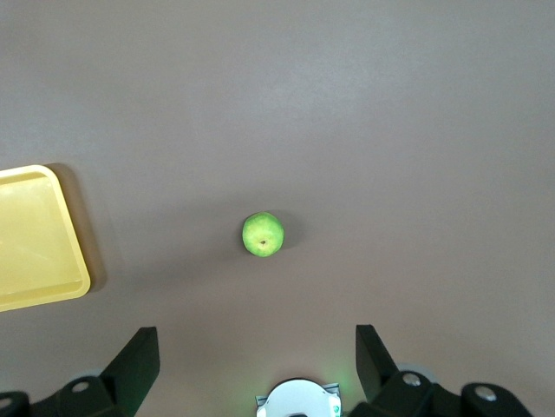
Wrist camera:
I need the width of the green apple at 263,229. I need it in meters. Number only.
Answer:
0.075
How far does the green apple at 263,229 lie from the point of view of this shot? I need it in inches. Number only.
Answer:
23.5
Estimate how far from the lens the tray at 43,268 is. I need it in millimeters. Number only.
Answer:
668
